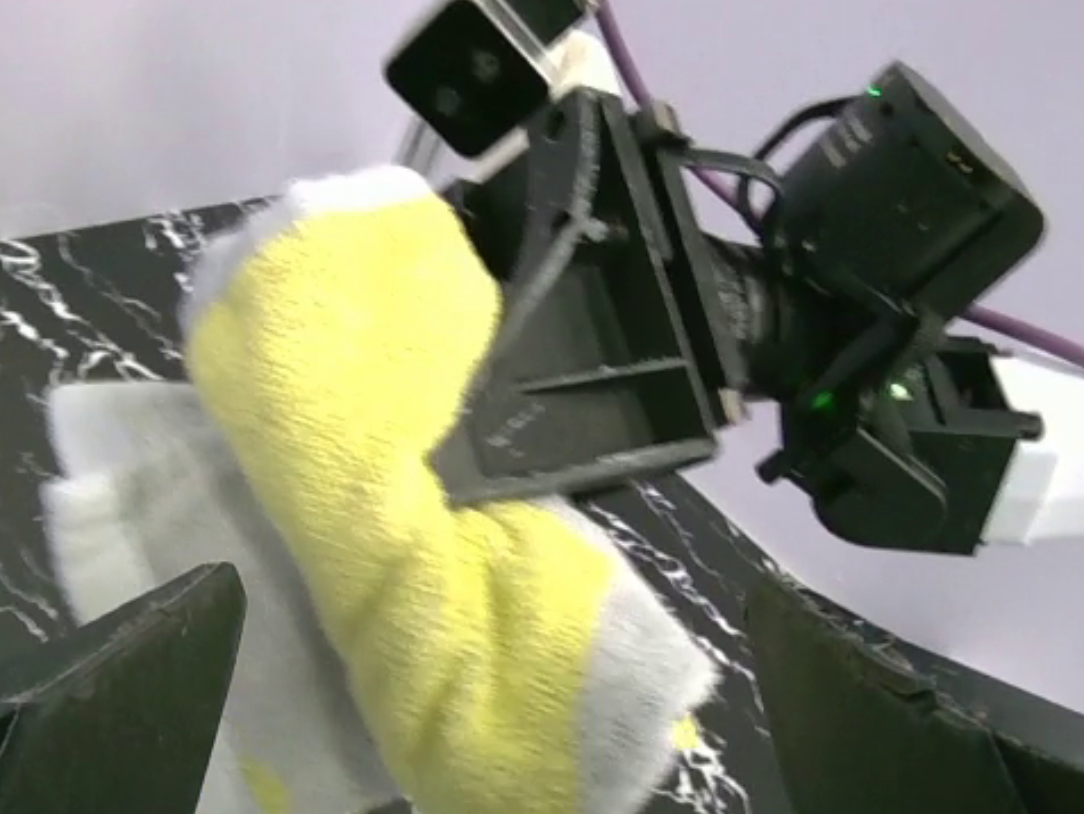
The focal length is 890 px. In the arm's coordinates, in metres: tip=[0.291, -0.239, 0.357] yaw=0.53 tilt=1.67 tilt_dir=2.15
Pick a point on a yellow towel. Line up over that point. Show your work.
Yellow towel: pixel (523, 678)
Spot straight below the gripper: (461, 642)
Gap right in the image ~ 0.012 m
Gap up in the image ~ -0.003 m
Image right, in the arm's axes = (cos(yaw), sin(yaw)) = (cos(0.53), sin(0.53)) = (0.863, 0.506)
Image up, in the arm's axes = (-sin(yaw), cos(yaw)) = (-0.506, 0.863)
Move = gap right * image right + gap up * image up = 0.012 * (0.863, 0.506) + (-0.003) * (-0.506, 0.863) = (0.012, 0.003) m
New position = tip + move = (0.291, -0.239) + (0.012, 0.003) = (0.303, -0.236) m
Length of the move = sqrt(0.012**2 + 0.003**2) = 0.012 m
Lined up already (within 0.02 m)? 0.012 < 0.02, so yes
